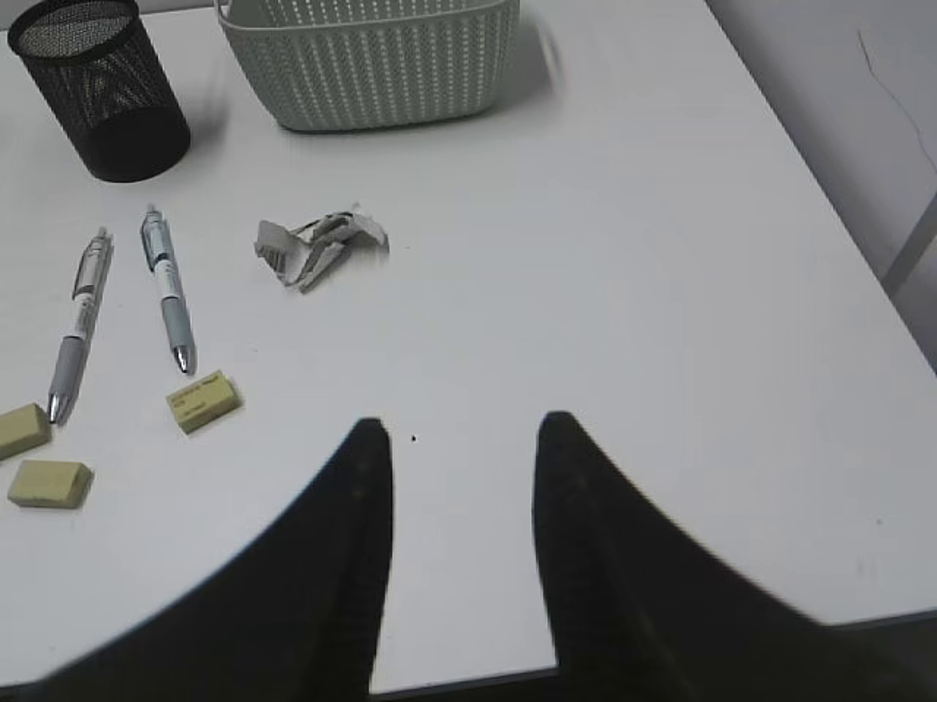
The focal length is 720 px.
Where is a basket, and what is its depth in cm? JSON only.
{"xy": [330, 65], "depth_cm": 46.8}
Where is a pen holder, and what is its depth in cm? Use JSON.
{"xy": [85, 51], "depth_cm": 43.5}
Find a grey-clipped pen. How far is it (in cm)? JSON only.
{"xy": [157, 244], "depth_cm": 45.9}
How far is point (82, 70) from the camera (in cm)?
44.0
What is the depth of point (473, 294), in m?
0.43
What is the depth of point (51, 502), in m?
0.35
